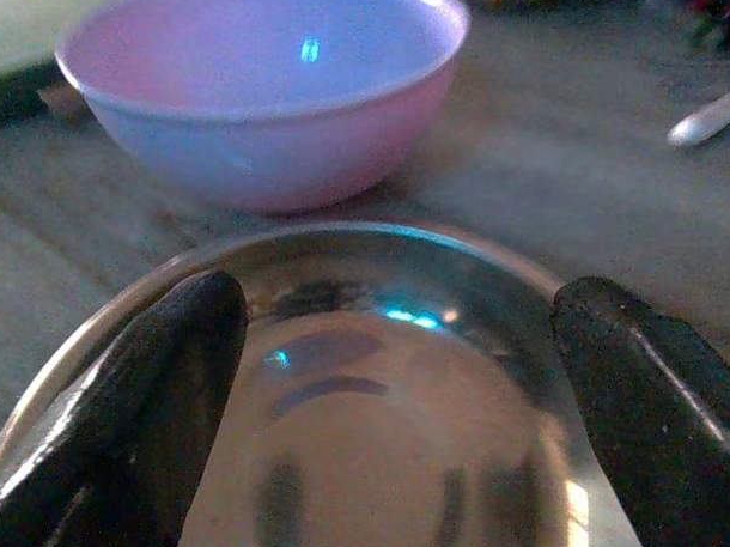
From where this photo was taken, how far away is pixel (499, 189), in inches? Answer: 8.4 in
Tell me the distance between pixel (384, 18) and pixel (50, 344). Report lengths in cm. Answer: 19.2 cm
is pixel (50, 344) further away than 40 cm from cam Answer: nope
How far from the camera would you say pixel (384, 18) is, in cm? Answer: 22.2 cm
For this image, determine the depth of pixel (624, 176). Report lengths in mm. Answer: 215 mm
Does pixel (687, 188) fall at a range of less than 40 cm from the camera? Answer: yep
